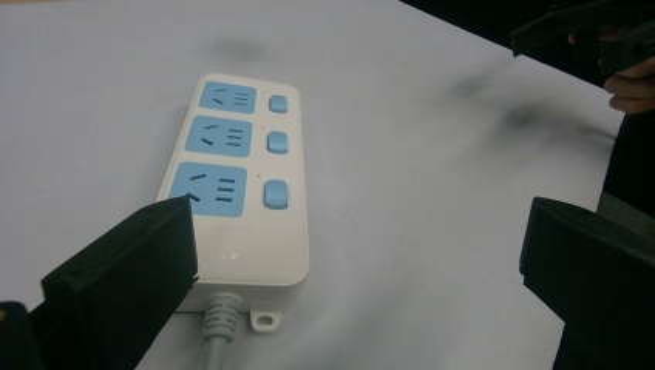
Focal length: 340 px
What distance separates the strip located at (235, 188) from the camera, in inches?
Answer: Its depth is about 7 in.
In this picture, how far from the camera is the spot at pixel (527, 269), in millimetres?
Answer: Somewhere near 79 mm.
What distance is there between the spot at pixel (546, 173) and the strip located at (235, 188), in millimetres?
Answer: Roughly 268 mm in a straight line.
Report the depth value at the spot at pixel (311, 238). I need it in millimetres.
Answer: Close to 197 mm.
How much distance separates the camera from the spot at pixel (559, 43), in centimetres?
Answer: About 52 cm from the camera.
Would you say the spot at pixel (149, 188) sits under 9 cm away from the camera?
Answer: no
